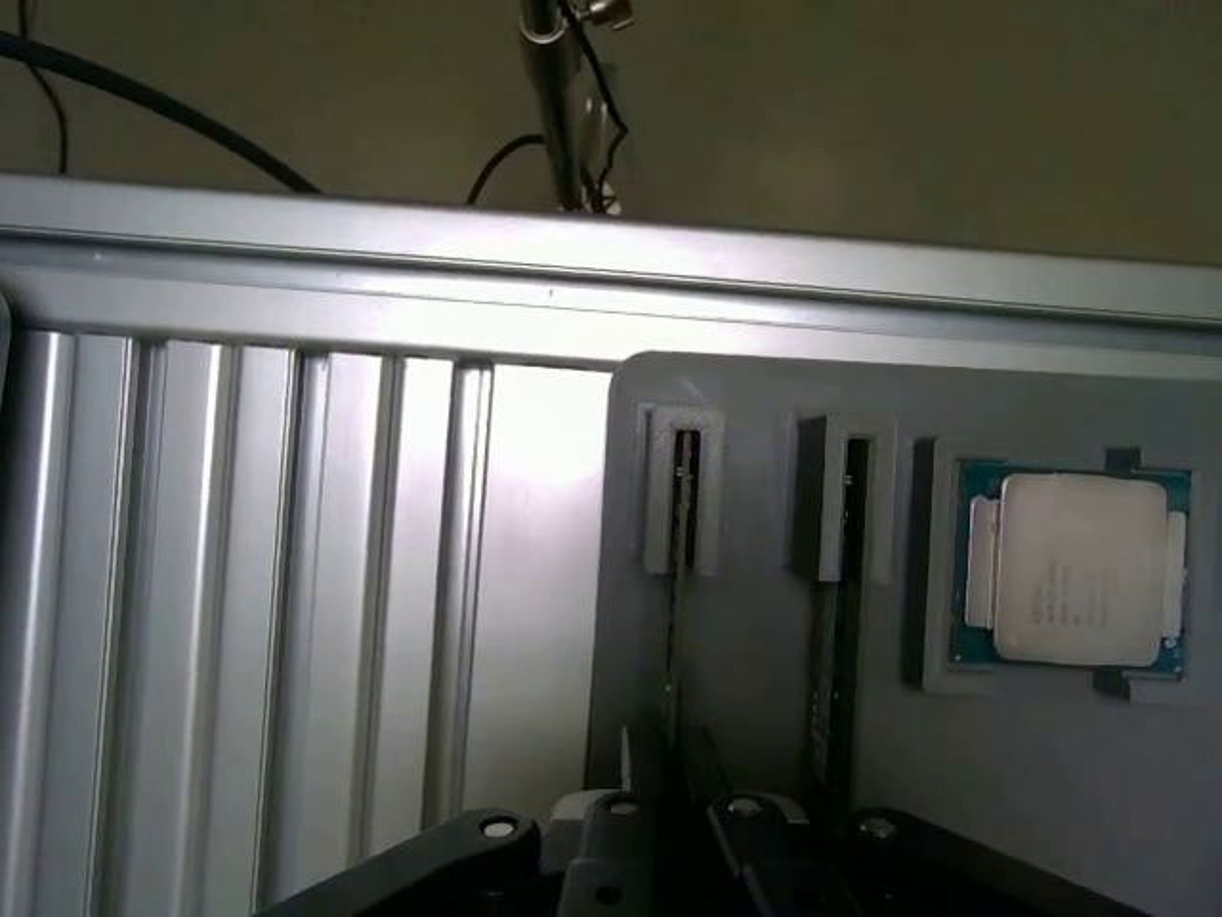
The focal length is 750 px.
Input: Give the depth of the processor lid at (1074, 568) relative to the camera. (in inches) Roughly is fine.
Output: 7 in
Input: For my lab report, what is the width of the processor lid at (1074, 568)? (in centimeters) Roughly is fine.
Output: 4 cm
